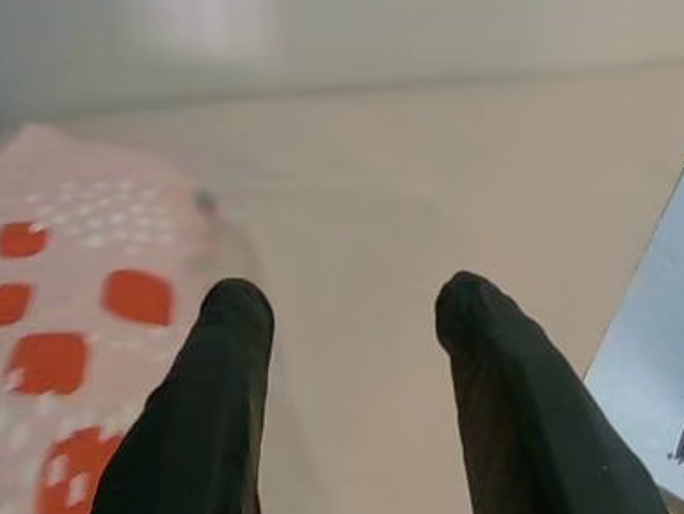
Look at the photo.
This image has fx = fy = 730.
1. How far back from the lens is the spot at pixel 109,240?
Approximately 60.6 cm.
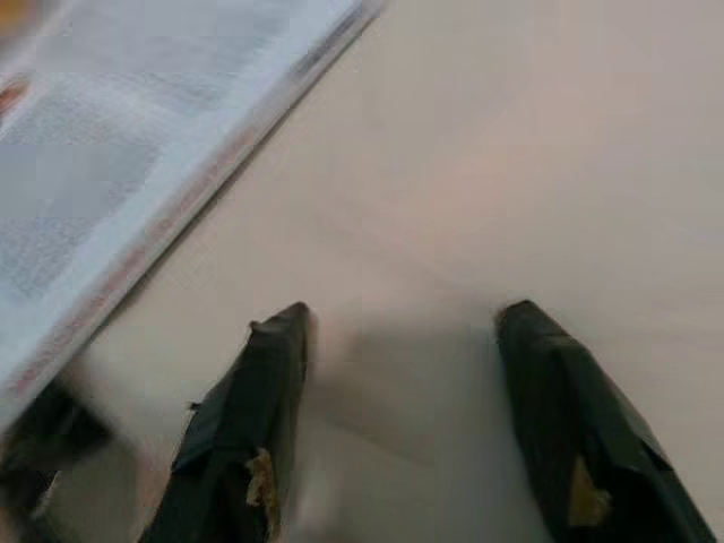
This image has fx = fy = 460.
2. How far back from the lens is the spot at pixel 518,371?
Approximately 8.7 cm.
